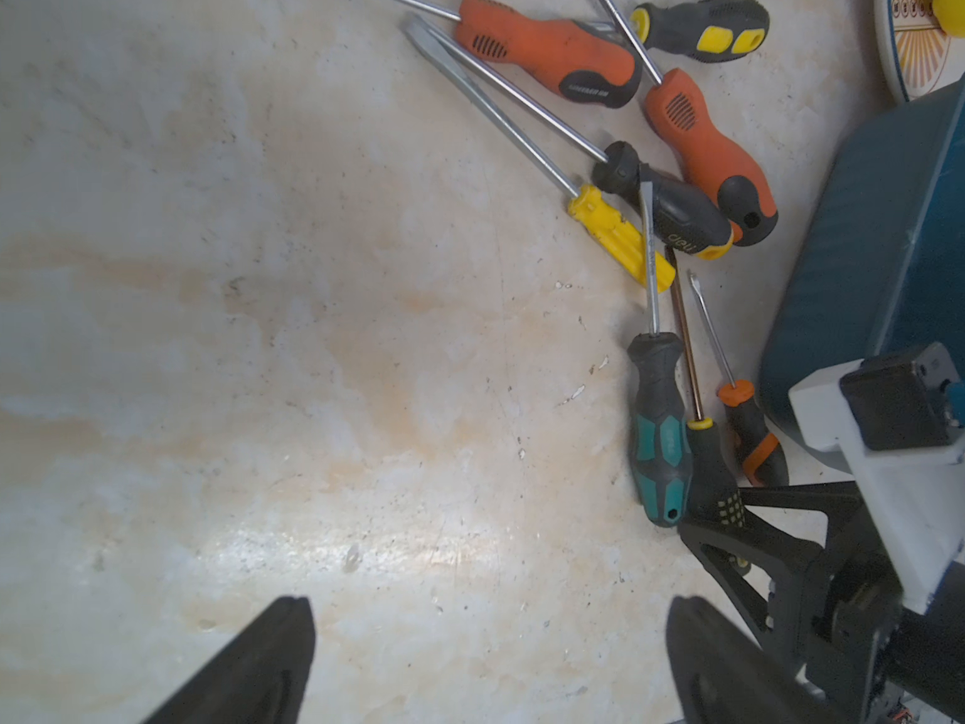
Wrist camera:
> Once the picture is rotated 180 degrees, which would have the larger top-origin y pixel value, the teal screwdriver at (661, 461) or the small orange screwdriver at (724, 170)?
the small orange screwdriver
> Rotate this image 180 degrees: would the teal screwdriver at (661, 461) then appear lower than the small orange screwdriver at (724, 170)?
no
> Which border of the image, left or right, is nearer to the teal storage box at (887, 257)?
right
